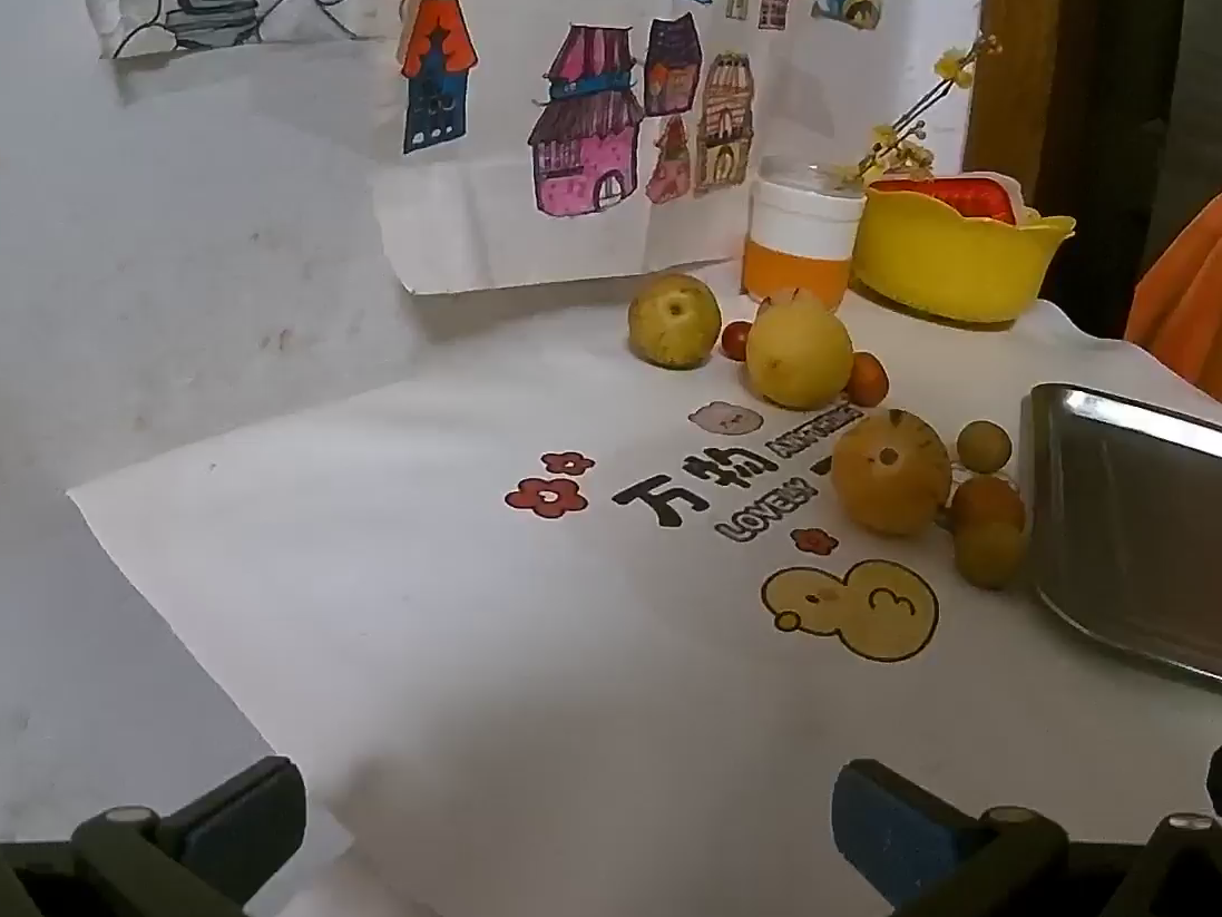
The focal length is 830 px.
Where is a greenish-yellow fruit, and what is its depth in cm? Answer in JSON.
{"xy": [675, 319], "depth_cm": 42.3}
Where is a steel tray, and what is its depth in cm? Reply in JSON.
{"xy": [1199, 550], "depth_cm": 32.9}
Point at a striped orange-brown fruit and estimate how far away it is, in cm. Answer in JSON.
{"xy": [892, 472], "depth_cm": 30.2}
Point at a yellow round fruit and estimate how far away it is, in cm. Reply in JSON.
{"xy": [798, 352], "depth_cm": 39.3}
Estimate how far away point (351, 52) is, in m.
0.310
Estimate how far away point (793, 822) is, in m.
0.201
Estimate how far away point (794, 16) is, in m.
0.502
